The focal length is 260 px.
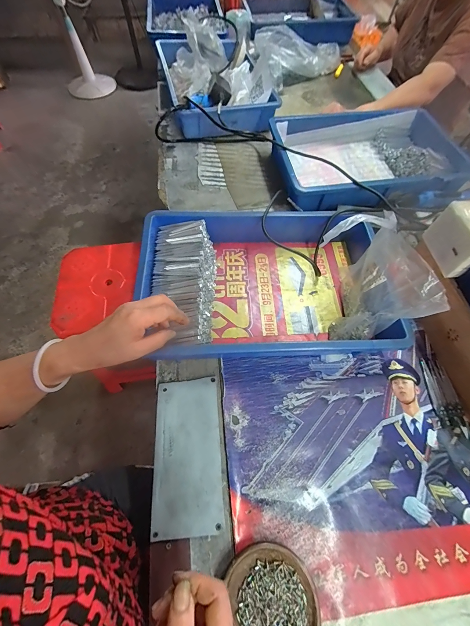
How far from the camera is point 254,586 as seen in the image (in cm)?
30.9

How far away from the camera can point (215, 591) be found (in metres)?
0.223

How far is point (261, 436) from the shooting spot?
397mm

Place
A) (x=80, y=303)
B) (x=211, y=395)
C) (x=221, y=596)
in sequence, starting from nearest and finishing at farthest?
(x=221, y=596) < (x=211, y=395) < (x=80, y=303)

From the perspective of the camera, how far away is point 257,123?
73.9 cm

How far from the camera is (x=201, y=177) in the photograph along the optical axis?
26.13 inches

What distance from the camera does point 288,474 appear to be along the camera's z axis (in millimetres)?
374

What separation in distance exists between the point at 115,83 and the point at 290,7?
56.89 inches

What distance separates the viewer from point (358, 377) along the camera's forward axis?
0.444 meters

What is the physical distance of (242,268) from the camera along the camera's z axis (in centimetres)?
53.3

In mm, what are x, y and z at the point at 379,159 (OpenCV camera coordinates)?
(388, -412, 700)

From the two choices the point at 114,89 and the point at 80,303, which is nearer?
the point at 80,303

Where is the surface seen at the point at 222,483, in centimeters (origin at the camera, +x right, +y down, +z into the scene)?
(-1.7, 24.0, 36.7)

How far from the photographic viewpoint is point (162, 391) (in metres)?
0.415

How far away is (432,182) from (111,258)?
0.811m

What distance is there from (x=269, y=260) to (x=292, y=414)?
0.991 ft

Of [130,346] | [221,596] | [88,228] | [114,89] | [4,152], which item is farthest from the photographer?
[114,89]

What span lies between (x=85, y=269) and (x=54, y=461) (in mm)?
692

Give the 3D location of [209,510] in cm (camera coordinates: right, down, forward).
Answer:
(-3.4, 26.2, 34.6)

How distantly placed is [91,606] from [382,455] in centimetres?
38.1

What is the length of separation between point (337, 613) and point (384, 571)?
76 mm

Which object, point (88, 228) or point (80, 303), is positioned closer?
point (80, 303)

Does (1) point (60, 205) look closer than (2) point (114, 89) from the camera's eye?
Yes
